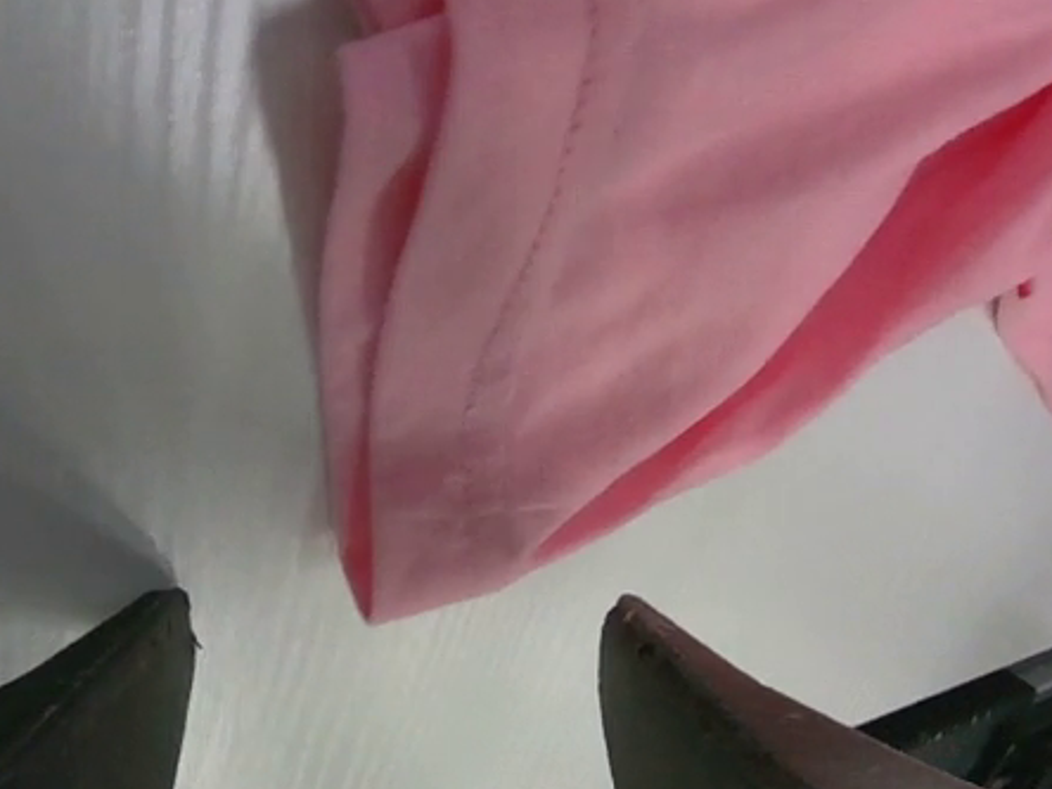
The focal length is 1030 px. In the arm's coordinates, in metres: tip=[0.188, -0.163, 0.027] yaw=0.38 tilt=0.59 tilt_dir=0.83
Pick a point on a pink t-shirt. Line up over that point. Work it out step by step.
Pink t-shirt: pixel (733, 138)
Spot straight below the gripper: (341, 571)
Error right in the picture ≈ 0.054 m
Error up in the picture ≈ 0.061 m
Picture right, in the arm's axes = (cos(yaw), sin(yaw)) = (cos(0.38), sin(0.38)) = (0.929, 0.371)
Picture up, in the arm's axes = (-sin(yaw), cos(yaw)) = (-0.371, 0.929)
Move = error right × picture right + error up × picture up = 0.054 × (0.929, 0.371) + 0.061 × (-0.371, 0.929) = (0.028, 0.077) m
New position = tip + move = (0.188, -0.163) + (0.028, 0.077) = (0.216, -0.086) m
Length of the move = √(0.028² + 0.077²) = 0.082 m
Lined up before moving (within 0.02 m)? 0.082 ≥ 0.02, so no
